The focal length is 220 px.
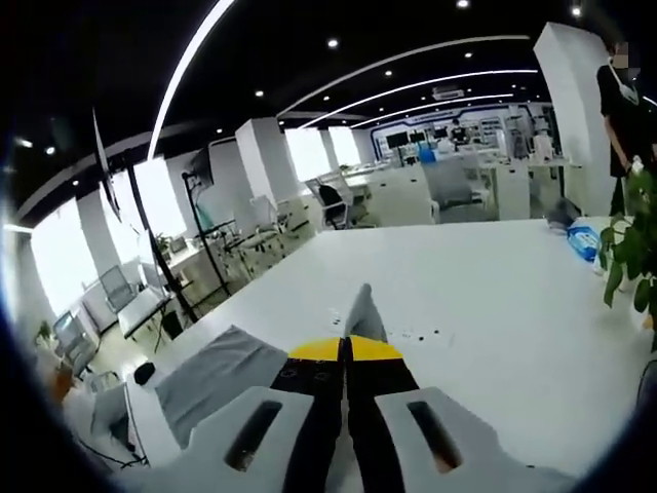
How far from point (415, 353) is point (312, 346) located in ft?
1.048

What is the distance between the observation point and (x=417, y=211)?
2.431m

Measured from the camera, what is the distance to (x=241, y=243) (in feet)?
9.883

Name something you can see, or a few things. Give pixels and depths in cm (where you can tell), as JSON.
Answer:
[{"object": "blue packet", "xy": [584, 239]}, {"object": "grey cloth", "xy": [209, 377], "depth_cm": 36.5}, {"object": "potted plant", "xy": [628, 268]}, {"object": "person", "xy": [626, 98]}]

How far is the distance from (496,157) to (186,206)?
584.0 cm

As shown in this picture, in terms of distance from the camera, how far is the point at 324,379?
0.073 metres

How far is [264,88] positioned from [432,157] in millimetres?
3067

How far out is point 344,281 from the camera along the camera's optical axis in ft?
2.127

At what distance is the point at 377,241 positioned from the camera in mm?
868

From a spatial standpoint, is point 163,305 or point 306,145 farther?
point 306,145

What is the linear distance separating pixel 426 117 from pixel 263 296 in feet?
22.222

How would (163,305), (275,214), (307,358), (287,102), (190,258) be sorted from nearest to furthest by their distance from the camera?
(307,358), (163,305), (190,258), (275,214), (287,102)

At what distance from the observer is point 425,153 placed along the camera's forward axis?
9.645ft

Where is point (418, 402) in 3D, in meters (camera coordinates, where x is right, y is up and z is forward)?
(0.026, -0.054, 0.054)

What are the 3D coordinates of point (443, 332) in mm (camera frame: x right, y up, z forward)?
(199, -176, 357)

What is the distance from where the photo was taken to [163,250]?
223.4 cm

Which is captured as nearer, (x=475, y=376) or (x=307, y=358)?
(x=307, y=358)

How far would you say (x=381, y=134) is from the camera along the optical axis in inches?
241.08
